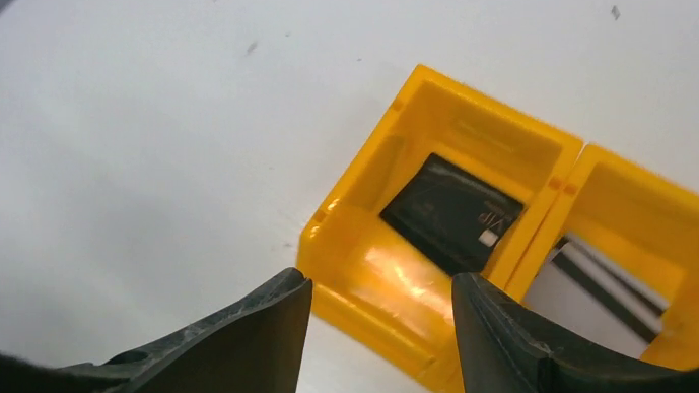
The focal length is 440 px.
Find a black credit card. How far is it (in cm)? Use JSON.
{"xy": [452, 213], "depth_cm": 33.4}
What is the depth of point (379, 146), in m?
0.28
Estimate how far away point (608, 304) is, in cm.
30.7
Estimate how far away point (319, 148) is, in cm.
37.1
